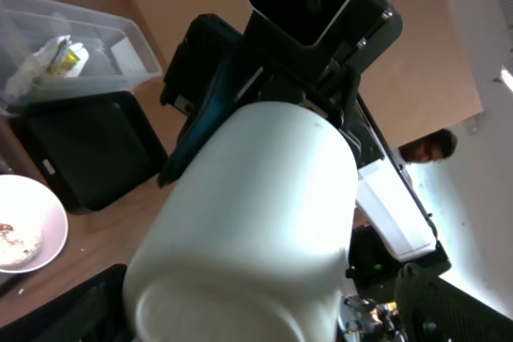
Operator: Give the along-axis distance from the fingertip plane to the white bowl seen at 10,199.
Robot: 26.7 centimeters
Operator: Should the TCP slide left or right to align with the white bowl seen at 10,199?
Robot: left
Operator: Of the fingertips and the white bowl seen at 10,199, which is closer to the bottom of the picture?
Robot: the fingertips
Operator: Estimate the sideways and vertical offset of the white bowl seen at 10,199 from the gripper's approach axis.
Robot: 32.5 centimeters left; 13.5 centimeters down
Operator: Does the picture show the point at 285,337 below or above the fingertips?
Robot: below
